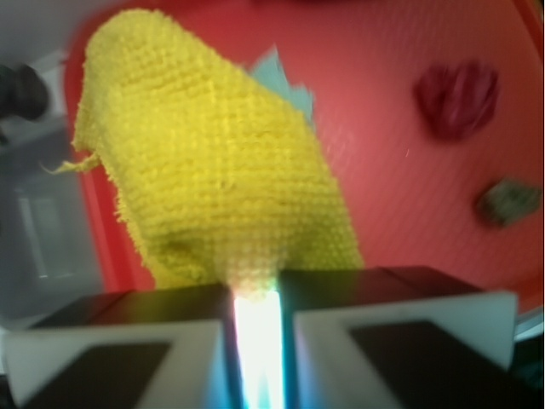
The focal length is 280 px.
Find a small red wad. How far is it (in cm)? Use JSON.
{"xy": [458, 98], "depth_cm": 15.7}
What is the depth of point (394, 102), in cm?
19.5
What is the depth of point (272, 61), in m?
0.198
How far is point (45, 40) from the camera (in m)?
0.213
